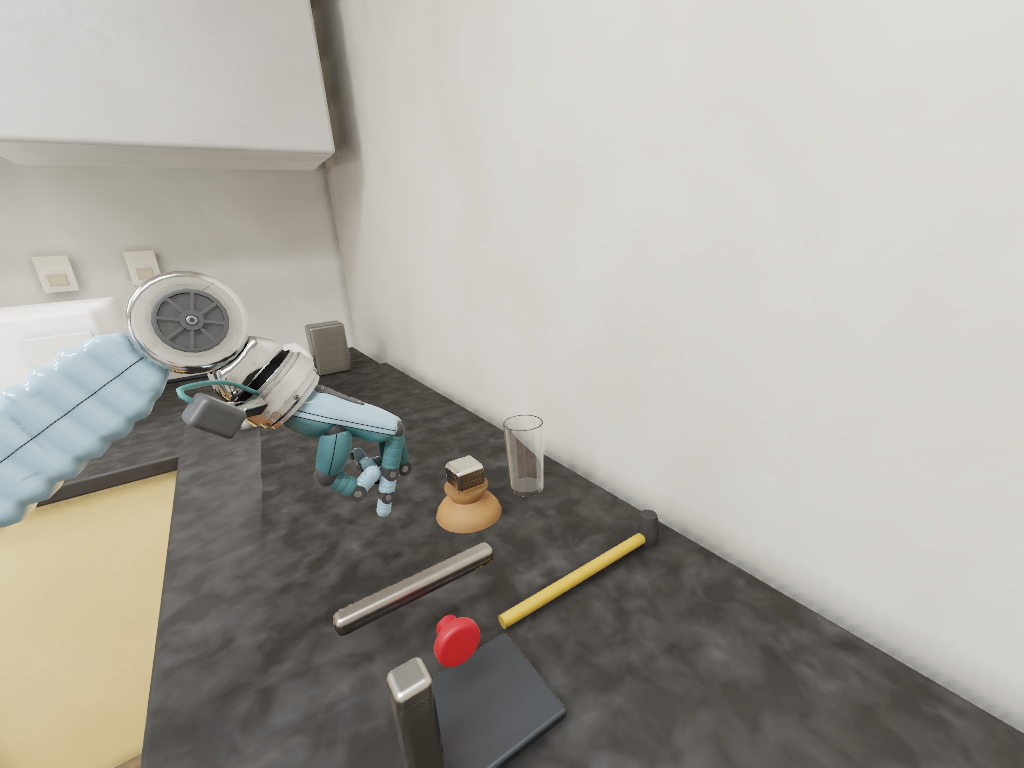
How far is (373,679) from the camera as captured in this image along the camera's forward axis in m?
0.472

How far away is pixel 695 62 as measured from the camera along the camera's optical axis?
0.517 meters

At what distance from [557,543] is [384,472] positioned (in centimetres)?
37.0

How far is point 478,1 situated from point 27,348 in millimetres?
1297

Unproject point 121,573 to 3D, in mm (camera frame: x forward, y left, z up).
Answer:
(1060, 932, -452)

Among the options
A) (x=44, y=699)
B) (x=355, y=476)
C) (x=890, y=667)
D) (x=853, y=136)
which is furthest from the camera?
(x=44, y=699)

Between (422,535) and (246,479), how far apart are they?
0.455 metres

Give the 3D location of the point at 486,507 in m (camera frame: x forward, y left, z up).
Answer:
(0.719, 0.041, -0.200)

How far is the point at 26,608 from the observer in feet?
3.205

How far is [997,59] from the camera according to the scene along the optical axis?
332 mm

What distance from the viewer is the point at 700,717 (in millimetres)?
416

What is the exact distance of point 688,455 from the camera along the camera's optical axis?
2.139 ft

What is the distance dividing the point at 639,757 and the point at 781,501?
1.079ft

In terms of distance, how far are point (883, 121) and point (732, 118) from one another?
147 millimetres

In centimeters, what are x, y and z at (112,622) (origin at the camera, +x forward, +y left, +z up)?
(107.2, 96.5, -57.6)

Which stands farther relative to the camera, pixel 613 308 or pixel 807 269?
pixel 613 308

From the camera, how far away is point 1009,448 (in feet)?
1.223

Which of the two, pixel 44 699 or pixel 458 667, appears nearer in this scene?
pixel 458 667

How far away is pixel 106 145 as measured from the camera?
44.68 inches

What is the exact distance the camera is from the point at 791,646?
0.479 m

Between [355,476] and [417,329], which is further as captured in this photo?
[417,329]

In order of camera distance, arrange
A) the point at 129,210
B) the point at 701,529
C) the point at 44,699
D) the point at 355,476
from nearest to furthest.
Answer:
the point at 701,529
the point at 355,476
the point at 44,699
the point at 129,210

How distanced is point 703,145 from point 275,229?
6.114ft
